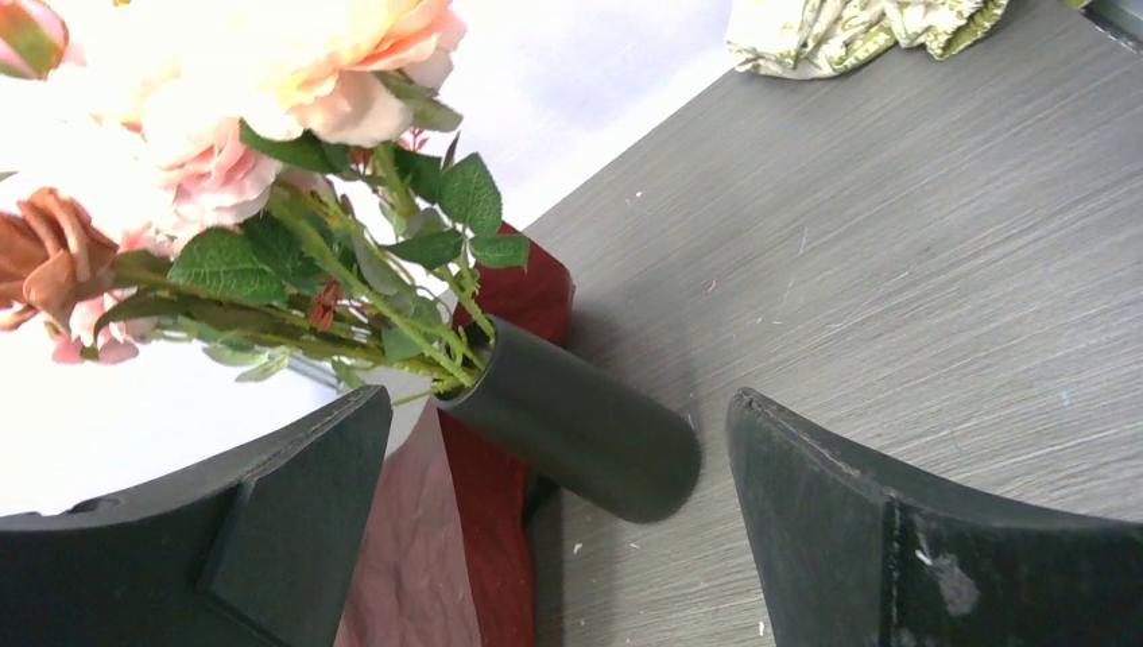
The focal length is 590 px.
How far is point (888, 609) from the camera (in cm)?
7.6
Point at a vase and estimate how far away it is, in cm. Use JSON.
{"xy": [593, 434], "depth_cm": 40.4}
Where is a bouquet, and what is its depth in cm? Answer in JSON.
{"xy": [251, 107], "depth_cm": 17.7}
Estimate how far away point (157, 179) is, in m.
0.19
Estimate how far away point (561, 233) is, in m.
0.80
